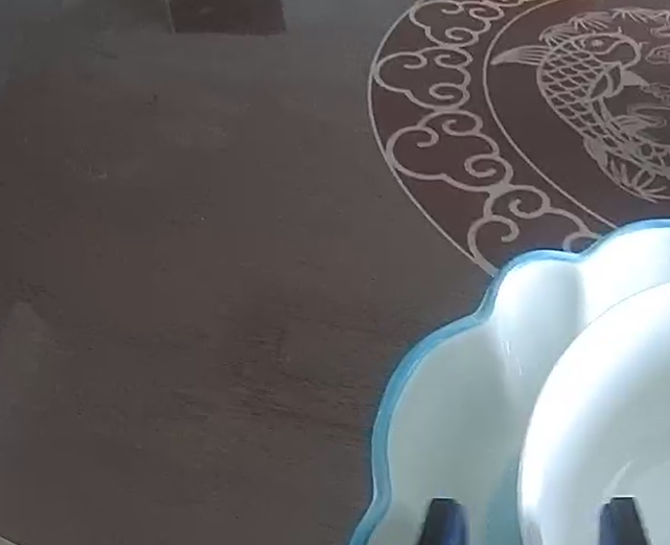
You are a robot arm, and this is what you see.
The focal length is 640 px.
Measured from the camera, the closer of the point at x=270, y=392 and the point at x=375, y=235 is the point at x=270, y=392.
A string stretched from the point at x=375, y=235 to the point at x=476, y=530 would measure 11.9 cm.
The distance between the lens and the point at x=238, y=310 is 23.1 cm.
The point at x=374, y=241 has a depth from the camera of 24.2 cm.
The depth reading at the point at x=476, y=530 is 16.1 cm.
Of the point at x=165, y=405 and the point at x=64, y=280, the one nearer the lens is the point at x=165, y=405.
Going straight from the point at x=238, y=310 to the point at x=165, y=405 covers 4.3 cm.
